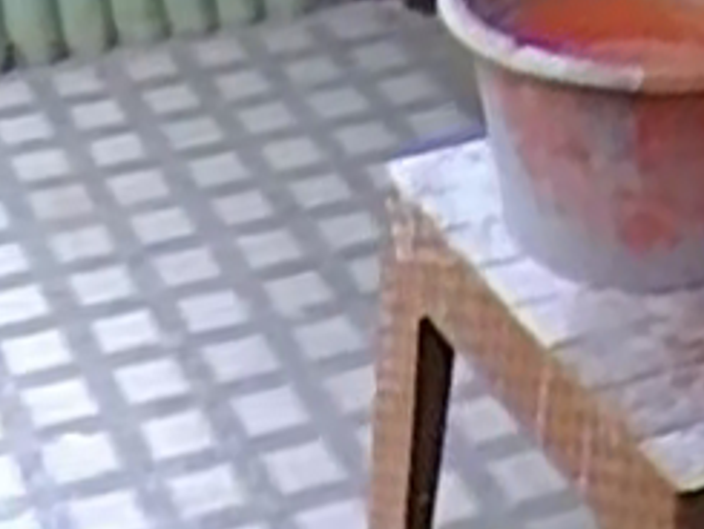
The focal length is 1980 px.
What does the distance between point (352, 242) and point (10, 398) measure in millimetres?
435

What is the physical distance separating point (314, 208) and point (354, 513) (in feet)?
1.500

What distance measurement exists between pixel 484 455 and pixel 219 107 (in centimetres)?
63.0

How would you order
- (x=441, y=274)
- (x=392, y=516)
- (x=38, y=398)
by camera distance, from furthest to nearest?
(x=38, y=398), (x=392, y=516), (x=441, y=274)

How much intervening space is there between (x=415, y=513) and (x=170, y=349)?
0.420m

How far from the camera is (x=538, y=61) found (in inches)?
48.41

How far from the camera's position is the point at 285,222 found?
2.117m

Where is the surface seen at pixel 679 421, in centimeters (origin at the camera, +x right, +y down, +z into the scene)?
(20.3, 9.7, 122.7)

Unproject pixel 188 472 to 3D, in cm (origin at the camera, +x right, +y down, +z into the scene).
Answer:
(-15.0, 19.1, 181.5)

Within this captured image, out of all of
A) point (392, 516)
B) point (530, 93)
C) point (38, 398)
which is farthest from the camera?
point (38, 398)

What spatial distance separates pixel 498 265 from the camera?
4.345 ft

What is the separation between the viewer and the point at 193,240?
2.075 meters

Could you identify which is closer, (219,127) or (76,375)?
(76,375)

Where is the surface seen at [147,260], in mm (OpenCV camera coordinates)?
(-211, -5, 2044)

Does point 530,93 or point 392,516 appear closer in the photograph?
point 530,93

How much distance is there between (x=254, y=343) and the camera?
1.944 m

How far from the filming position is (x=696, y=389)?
125.1cm

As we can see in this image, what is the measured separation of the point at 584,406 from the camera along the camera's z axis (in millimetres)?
1266

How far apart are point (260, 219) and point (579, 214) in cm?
88.1

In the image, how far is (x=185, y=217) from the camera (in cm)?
211.8

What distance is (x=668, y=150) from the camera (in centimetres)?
126.8

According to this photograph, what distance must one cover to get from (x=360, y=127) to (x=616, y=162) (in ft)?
3.605

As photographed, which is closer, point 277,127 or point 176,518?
point 176,518
